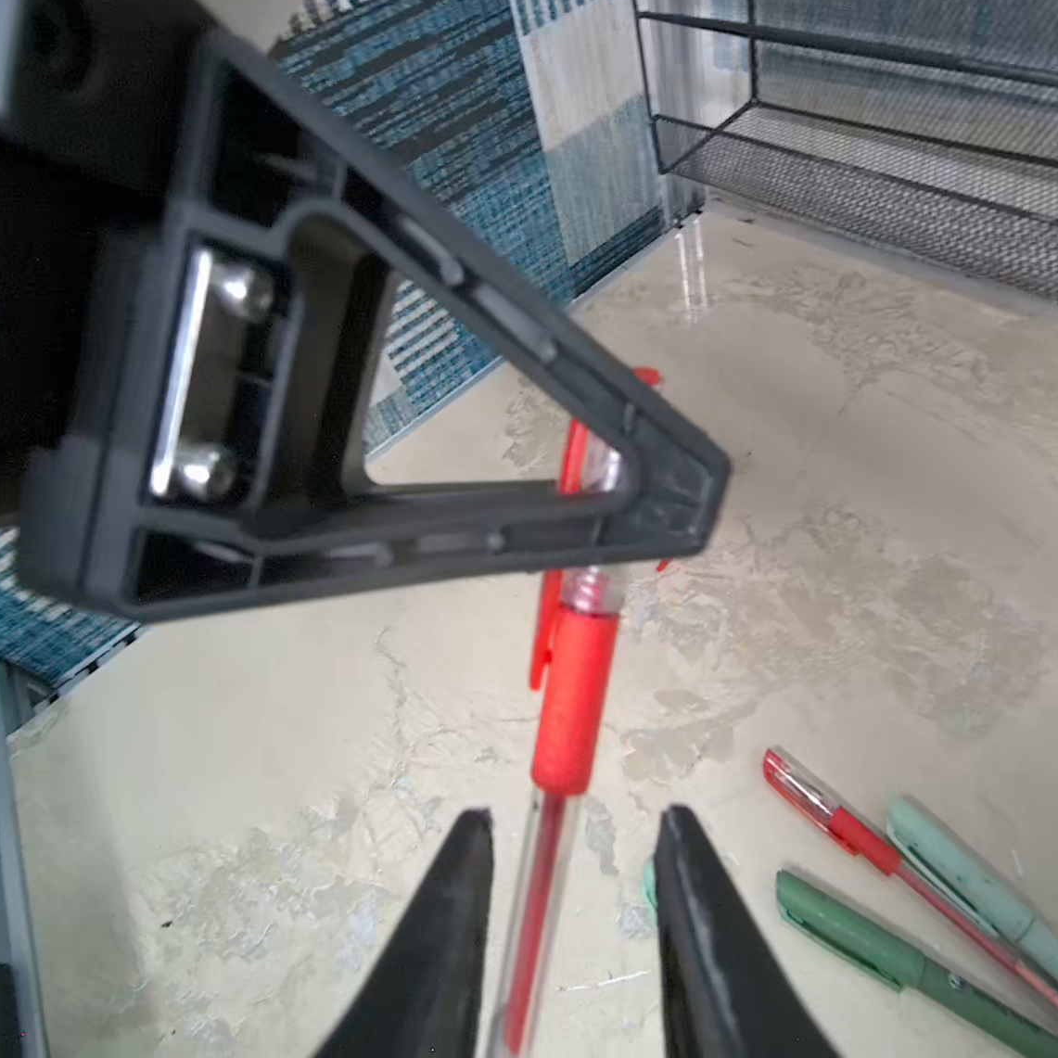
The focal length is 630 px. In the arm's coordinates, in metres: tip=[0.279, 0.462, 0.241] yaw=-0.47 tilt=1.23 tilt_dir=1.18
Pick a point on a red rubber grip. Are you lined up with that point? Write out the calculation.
Red rubber grip: at (562, 731)
Where the gripper would land if it went straight down: (684, 1021)
Offset right in the image: about -0.001 m
Offset up in the image: about 0.017 m
Image right, in the arm's axes = (cos(yaw), sin(yaw)) = (cos(-0.47), sin(-0.47)) = (0.892, -0.453)
Image up, in the arm's axes = (-sin(yaw), cos(yaw)) = (0.453, 0.892)
Move = offset right * image right + offset up * image up = -0.001 * (0.892, -0.453) + 0.017 * (0.453, 0.892) = (0.007, 0.016) m
New position = tip + move = (0.279, 0.462) + (0.007, 0.016) = (0.286, 0.478) m
Length of the move = sqrt(0.007^2 + 0.016^2) = 0.017 m
Lined up (within 0.02 m)? 0.017 < 0.02, so yes
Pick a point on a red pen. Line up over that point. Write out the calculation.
Red pen: at (816, 800)
Where the gripper would land if it went straight down: (684, 1021)
Offset right in the image: about 0.070 m
Offset up in the image: about 0.072 m
Image right, in the arm's axes = (cos(yaw), sin(yaw)) = (cos(-0.47), sin(-0.47)) = (0.892, -0.453)
Image up, in the arm's axes = (-sin(yaw), cos(yaw)) = (0.453, 0.892)
Move = offset right * image right + offset up * image up = 0.070 * (0.892, -0.453) + 0.072 * (0.453, 0.892) = (0.095, 0.033) m
New position = tip + move = (0.279, 0.462) + (0.095, 0.033) = (0.374, 0.495) m
Length of the move = sqrt(0.095^2 + 0.033^2) = 0.101 m
Lined up to begin with (within 0.02 m)? 0.101 >= 0.02, so no
